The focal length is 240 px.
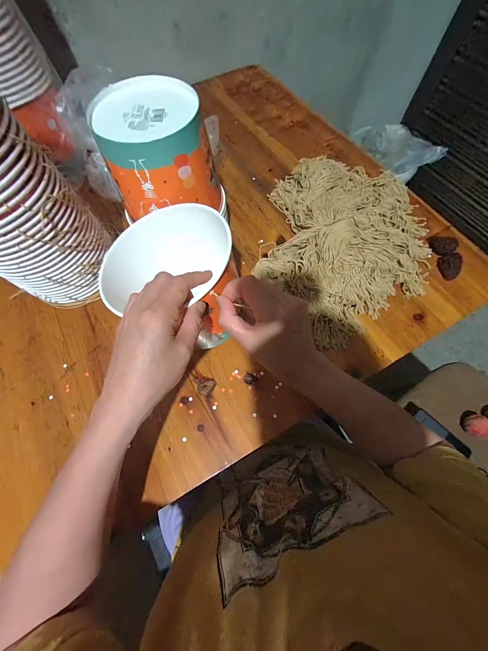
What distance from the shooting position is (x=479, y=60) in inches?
34.08

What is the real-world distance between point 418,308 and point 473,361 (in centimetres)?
94.0

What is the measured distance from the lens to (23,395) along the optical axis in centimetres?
37.3

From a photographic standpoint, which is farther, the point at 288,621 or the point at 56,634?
the point at 56,634

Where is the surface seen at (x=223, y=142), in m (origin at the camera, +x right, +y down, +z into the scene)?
(-0.046, -0.422, 0.559)

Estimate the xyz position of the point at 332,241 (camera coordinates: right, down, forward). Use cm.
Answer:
(14.1, -13.3, 38.7)

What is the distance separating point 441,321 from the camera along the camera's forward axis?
385mm

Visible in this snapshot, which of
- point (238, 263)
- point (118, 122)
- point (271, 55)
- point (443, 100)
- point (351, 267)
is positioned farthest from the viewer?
point (443, 100)

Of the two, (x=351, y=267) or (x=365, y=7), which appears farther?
(x=365, y=7)

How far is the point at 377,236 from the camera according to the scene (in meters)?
0.39

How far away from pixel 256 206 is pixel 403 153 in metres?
0.87

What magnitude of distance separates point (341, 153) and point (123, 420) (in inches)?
26.04

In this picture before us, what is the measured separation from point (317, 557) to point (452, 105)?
5.224 ft

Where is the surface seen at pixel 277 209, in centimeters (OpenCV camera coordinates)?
(6.8, -23.2, 48.6)

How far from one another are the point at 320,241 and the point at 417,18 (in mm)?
1303

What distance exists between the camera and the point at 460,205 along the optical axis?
1.18 metres

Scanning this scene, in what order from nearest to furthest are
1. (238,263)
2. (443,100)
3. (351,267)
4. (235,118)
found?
(351,267) < (238,263) < (235,118) < (443,100)

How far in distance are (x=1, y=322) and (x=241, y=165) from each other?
0.55m

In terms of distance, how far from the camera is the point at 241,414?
35.3cm

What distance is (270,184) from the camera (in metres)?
0.51

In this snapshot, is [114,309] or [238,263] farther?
[238,263]

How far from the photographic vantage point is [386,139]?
95.2 cm

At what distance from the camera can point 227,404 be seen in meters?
0.36
